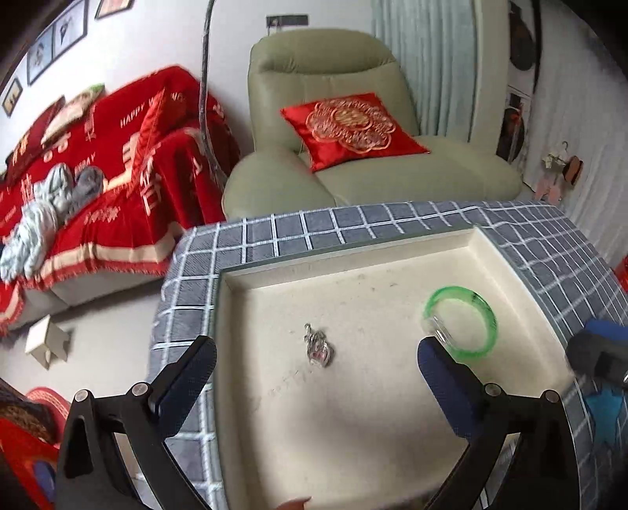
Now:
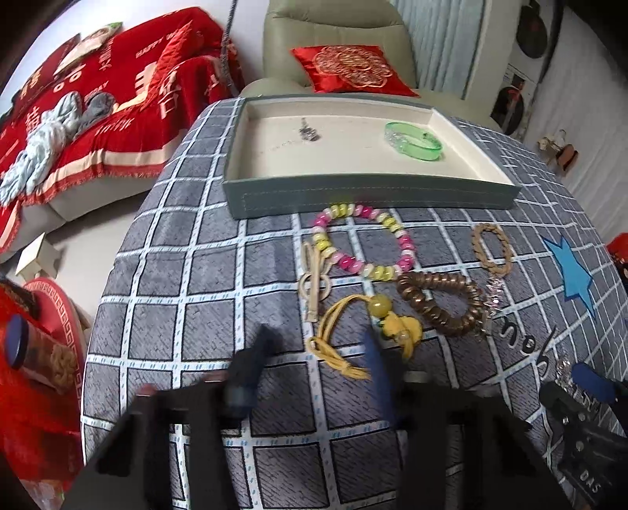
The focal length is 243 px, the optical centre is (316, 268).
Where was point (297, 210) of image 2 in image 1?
out of view
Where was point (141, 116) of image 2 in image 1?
[127, 206]
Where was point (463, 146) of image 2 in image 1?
[515, 295]
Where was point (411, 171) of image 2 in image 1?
hidden
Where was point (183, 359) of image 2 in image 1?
out of view
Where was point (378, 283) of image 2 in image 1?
out of view
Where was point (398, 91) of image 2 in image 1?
[405, 150]
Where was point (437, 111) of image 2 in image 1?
[481, 231]
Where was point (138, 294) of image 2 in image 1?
out of view
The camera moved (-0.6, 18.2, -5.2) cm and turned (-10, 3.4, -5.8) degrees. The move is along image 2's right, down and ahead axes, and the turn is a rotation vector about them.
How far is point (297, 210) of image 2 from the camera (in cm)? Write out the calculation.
In image 1: out of view, so can't triangulate
Depth by eye ≈ 17.5 cm
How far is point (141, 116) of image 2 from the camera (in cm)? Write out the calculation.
In image 1: (127, 206)
Lens distortion: too large to triangulate
Depth by eye ≈ 57.9 cm
